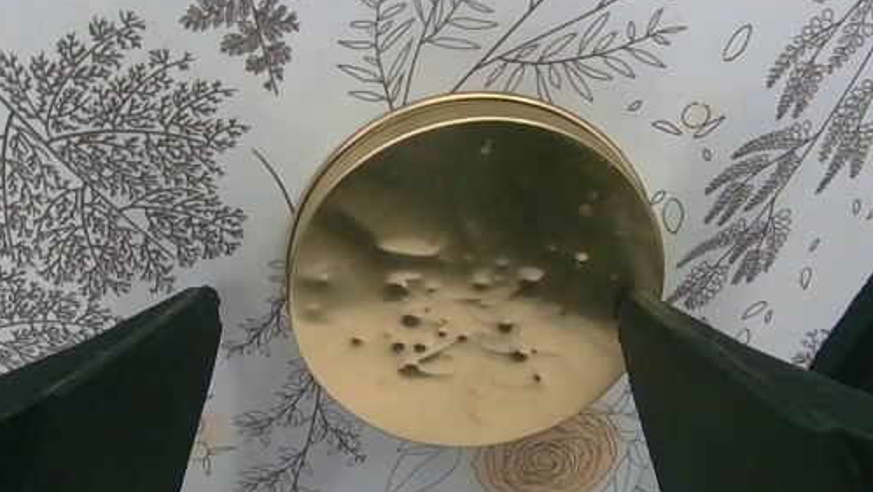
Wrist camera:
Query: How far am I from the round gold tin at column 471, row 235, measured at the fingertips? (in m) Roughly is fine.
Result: 0.02 m
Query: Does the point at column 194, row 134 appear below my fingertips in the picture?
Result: no
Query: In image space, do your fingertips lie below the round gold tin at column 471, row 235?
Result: yes
